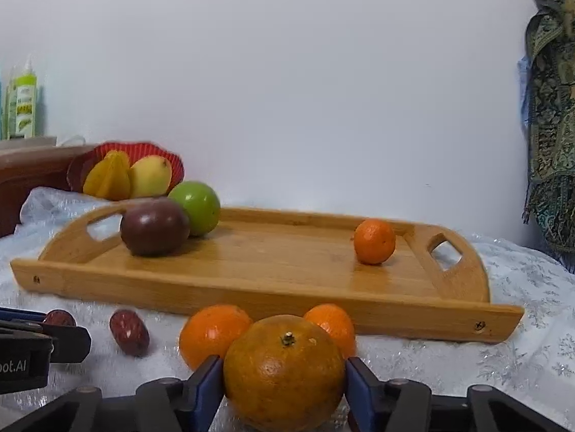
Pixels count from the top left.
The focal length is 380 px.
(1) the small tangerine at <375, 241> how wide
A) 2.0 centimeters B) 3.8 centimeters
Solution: B
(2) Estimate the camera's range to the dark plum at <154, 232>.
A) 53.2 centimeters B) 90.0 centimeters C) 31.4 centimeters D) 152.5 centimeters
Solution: C
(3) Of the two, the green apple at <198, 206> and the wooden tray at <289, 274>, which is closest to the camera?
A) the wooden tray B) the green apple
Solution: A
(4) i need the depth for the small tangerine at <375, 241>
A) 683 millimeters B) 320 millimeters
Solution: B
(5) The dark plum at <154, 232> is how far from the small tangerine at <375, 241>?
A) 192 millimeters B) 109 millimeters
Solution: A
